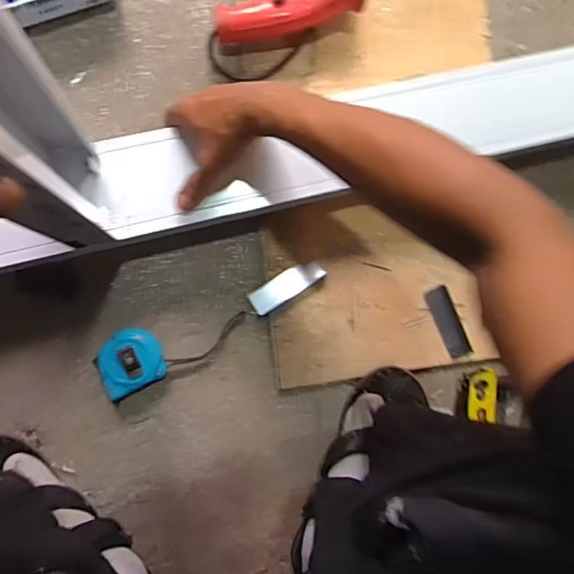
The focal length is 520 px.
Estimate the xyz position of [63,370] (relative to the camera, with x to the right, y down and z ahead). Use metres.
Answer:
(-0.256, 0.095, 0.603)

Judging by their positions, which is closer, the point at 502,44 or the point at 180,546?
the point at 180,546

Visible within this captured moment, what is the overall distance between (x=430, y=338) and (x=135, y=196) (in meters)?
0.388

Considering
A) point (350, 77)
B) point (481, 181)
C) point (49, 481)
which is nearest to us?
point (481, 181)

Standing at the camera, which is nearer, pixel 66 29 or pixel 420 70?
pixel 66 29

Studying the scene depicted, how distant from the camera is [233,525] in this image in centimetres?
62.5

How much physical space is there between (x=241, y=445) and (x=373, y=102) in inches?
17.55

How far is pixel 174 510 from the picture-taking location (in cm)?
61.3

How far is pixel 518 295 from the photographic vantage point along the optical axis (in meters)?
0.309

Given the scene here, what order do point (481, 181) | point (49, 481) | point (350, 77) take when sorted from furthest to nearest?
point (350, 77), point (49, 481), point (481, 181)

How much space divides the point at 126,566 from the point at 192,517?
0.314 ft

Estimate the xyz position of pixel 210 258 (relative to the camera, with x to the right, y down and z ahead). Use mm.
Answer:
(-89, -34, 616)

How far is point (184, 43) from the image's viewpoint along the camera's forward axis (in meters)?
0.610

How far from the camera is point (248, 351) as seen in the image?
2.049 feet

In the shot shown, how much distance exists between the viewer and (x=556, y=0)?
677 millimetres

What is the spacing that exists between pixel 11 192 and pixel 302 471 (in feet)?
1.615

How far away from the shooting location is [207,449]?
2.022 ft

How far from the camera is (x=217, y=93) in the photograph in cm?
46.8

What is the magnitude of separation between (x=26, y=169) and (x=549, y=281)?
0.290 m

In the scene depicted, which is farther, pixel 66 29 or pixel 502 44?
pixel 502 44

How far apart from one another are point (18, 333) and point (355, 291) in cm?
39.2

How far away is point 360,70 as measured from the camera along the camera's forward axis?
64.2 centimetres

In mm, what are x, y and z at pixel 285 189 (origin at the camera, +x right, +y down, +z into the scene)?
(-1, -104, 561)
